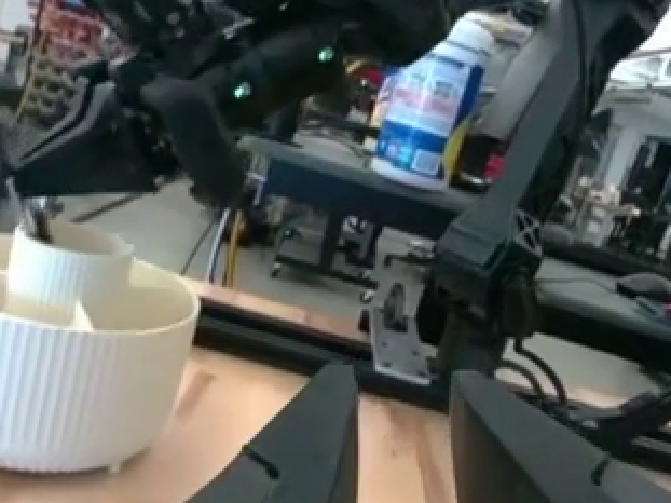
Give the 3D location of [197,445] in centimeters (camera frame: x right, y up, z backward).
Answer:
(-8.6, -12.2, -43.4)

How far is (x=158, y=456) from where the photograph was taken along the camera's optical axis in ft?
1.339

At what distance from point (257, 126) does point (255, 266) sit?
3.149m

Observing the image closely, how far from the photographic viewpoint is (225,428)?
0.465 metres

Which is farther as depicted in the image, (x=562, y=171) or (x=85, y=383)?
(x=562, y=171)

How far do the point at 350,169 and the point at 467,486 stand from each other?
0.834 metres

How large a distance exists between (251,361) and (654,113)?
14.714 ft

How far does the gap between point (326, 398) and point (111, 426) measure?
11.74 inches

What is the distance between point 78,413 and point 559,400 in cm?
43.0

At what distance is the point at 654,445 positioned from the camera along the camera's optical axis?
609 millimetres

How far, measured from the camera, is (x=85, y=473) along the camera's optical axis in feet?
1.221

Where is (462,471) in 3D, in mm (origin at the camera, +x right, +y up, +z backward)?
(17, -30, -93)

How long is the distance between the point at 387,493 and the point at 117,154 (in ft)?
0.863

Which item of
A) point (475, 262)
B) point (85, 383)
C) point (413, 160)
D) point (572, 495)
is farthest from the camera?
point (413, 160)

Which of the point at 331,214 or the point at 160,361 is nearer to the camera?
the point at 160,361

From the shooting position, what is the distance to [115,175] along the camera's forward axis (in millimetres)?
374

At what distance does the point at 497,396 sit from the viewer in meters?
0.093

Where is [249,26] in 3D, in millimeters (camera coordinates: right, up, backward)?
(-49, 127, -401)

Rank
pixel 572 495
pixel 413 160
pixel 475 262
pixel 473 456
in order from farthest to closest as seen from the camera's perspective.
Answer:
pixel 413 160 → pixel 475 262 → pixel 473 456 → pixel 572 495

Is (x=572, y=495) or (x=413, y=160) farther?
(x=413, y=160)

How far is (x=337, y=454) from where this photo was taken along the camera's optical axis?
7.5 cm

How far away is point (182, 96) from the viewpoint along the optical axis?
321 mm

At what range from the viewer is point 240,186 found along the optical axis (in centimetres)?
34.1
